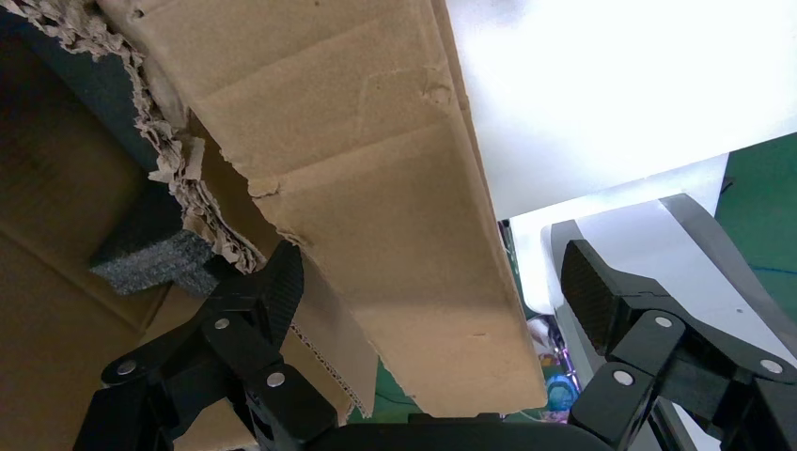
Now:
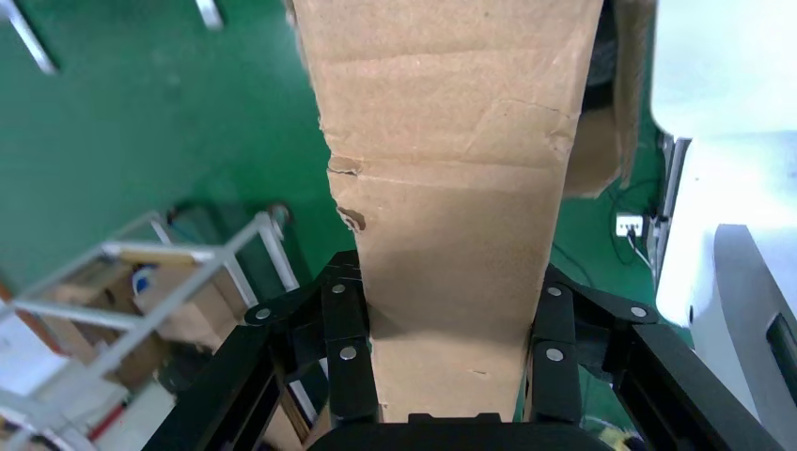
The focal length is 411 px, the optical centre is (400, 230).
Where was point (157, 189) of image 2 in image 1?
out of view
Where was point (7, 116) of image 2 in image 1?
out of view
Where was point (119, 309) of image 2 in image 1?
out of view
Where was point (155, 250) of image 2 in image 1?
out of view
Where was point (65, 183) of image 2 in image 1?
out of view
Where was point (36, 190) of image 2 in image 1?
out of view
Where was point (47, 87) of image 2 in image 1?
out of view
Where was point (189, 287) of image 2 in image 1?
out of view
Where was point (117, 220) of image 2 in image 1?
out of view
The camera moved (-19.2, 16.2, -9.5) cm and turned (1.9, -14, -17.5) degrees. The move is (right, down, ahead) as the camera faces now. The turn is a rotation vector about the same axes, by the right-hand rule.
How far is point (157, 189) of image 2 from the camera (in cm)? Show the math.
Same point in image 1: out of view, so can't triangulate
Depth ≈ 208.2 cm
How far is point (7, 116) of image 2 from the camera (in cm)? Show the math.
Same point in image 1: out of view, so can't triangulate
Depth ≈ 215.8 cm
